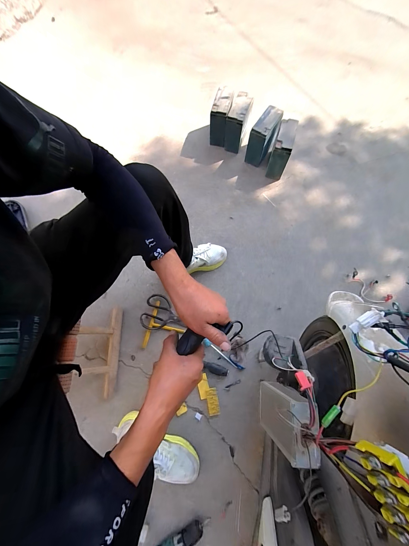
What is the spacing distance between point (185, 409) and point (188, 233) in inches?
22.63

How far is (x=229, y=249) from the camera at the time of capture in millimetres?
885

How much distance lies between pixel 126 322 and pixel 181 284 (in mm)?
569

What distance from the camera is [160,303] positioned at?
2.636 ft

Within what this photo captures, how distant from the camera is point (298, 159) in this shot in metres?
1.067

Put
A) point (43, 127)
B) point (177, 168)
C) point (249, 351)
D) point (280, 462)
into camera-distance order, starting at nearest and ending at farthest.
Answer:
point (43, 127) → point (280, 462) → point (249, 351) → point (177, 168)

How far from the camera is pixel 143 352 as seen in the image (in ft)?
2.491

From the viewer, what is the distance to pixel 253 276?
33.76 inches

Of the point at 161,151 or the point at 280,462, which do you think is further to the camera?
the point at 161,151

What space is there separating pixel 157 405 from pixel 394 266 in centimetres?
103.3

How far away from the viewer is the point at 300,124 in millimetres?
1185

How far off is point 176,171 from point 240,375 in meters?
0.942

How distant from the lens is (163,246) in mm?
322

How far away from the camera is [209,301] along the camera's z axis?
329mm

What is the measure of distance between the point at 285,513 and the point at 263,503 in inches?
8.80

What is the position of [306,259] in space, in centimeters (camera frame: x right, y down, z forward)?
(42.9, -5.7, 87.8)

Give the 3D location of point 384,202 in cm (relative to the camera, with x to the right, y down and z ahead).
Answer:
(84.0, -32.5, 97.2)

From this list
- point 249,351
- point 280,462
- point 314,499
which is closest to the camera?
point 314,499

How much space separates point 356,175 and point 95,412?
149.6 centimetres

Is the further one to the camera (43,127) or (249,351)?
(249,351)

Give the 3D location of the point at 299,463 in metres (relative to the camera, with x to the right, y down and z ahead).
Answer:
(0.136, 0.273, 0.297)

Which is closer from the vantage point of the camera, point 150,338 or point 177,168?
point 150,338

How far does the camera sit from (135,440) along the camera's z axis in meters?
0.254
